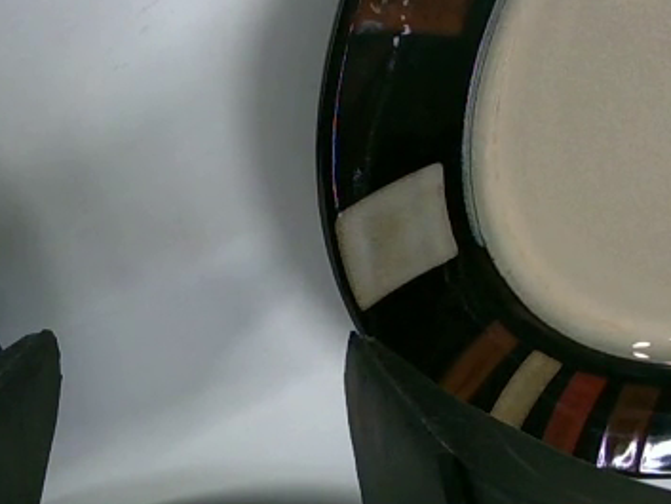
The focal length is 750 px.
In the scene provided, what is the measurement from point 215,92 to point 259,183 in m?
0.024

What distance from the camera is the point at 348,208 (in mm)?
148

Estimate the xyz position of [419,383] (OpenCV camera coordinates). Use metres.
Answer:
(0.012, 0.020, 0.117)

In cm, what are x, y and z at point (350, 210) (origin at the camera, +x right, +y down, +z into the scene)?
(0.3, -0.8, 14.9)

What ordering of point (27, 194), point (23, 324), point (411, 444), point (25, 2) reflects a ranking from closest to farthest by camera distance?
point (411, 444) < point (25, 2) < point (27, 194) < point (23, 324)

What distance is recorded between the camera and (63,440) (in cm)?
20.3

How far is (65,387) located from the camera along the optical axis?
7.55 inches

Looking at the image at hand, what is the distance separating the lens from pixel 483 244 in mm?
172

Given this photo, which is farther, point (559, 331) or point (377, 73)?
point (559, 331)

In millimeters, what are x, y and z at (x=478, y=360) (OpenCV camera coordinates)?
(34, 26, 187)

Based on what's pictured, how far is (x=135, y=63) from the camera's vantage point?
0.145 metres

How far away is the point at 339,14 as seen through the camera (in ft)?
0.412

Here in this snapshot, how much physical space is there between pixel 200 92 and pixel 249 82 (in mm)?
10

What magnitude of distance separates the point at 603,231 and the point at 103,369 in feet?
0.420

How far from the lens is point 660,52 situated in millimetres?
158

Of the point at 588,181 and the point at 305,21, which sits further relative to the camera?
the point at 588,181

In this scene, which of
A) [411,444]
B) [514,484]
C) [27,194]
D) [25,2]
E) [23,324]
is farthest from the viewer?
[23,324]

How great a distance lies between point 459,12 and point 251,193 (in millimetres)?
59

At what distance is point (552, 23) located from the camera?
14.8 centimetres

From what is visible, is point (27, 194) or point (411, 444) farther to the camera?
point (27, 194)

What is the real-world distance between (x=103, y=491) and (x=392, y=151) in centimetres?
14.2

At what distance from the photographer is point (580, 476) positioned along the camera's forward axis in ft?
0.269
